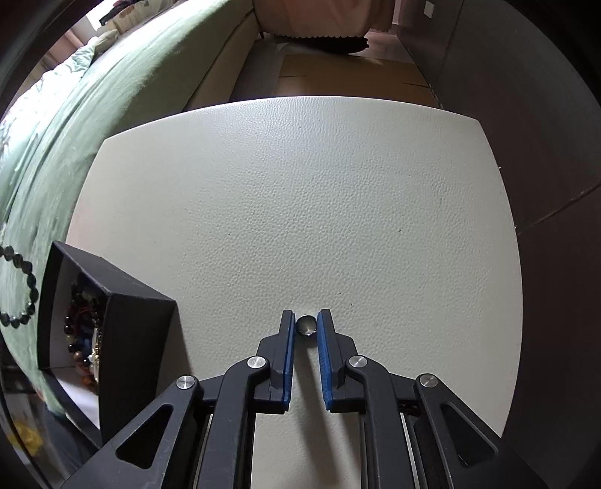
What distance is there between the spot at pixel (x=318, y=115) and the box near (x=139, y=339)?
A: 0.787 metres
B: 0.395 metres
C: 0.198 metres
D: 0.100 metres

C

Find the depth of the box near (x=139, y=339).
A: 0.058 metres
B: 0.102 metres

B

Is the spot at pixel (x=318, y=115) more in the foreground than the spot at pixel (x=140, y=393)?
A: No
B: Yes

A

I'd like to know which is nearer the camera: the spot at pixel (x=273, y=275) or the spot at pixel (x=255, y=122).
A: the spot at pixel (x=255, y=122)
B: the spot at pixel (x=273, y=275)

B

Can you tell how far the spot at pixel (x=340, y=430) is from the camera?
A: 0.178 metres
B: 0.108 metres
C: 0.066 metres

B

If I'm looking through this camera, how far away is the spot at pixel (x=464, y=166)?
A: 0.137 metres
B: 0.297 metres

A

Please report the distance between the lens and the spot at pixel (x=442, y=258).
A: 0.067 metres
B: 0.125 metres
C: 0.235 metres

B

